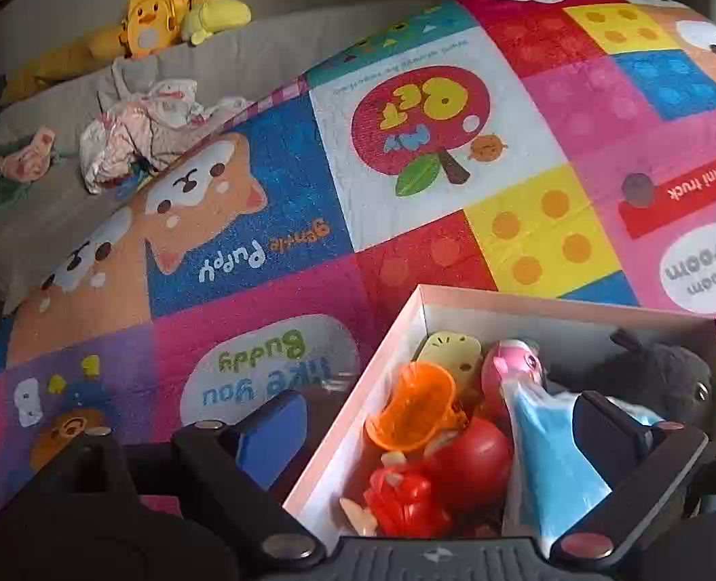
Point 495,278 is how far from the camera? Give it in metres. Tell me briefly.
0.39 m.
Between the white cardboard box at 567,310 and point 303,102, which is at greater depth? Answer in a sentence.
It would be point 303,102.
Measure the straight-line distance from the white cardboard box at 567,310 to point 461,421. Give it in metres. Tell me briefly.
Somewhere around 0.10 m.
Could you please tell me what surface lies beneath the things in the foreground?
A colorful patterned play mat
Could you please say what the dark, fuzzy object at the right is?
It looks like a dark grey or black plush toy.
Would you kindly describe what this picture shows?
A gripper reaches toward an open box of assorted items on a brightly printed surface, with soft toys and crumpled fabric in the background.
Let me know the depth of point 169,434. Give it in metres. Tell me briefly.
Approximately 0.37 m.
